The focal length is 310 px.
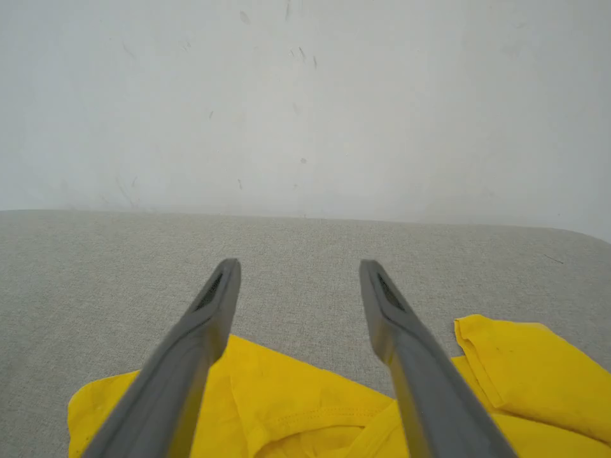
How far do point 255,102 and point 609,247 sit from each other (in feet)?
1.761

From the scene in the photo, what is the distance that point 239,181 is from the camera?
598 mm

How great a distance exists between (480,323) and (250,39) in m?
0.474

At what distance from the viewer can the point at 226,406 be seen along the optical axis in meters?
0.201

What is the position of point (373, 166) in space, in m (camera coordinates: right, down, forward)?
(0.113, -0.104, 0.535)

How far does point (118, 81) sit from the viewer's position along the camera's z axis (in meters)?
0.541

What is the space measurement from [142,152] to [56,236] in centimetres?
23.0

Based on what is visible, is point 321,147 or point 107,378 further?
point 321,147

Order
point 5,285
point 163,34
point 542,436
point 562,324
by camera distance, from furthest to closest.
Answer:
1. point 163,34
2. point 5,285
3. point 562,324
4. point 542,436

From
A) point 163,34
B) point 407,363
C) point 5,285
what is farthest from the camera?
point 163,34

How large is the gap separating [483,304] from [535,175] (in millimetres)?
320

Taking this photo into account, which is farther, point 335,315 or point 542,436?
point 335,315

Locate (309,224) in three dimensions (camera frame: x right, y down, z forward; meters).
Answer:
(0.005, -0.007, 0.449)

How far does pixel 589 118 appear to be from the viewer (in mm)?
439

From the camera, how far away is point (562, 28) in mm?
398

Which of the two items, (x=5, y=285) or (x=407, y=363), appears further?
(x=5, y=285)

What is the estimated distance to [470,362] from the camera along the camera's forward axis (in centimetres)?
22.7

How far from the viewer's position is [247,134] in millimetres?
547

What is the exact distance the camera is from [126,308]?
0.296m

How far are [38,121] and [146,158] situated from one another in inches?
9.07

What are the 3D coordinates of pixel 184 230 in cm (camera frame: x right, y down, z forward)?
(-17.0, 0.2, 44.0)

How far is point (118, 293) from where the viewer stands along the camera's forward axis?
1.035 feet

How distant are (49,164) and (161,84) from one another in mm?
352
